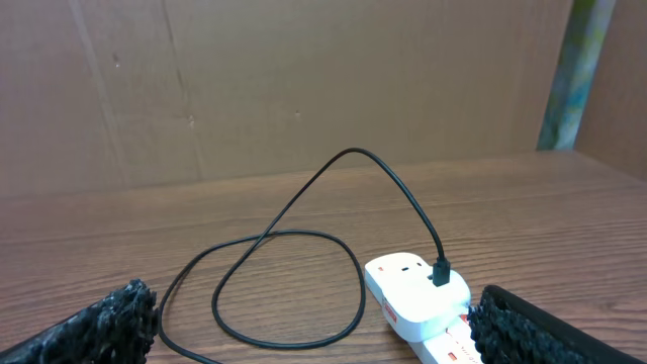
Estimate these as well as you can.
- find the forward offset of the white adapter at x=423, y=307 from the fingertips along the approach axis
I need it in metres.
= 0.122
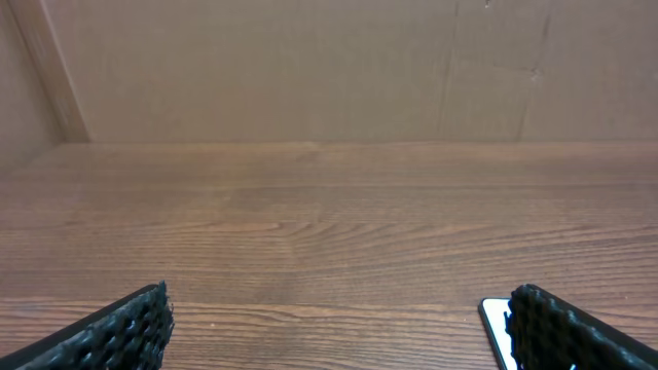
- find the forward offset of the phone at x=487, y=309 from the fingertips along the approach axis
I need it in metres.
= 0.133
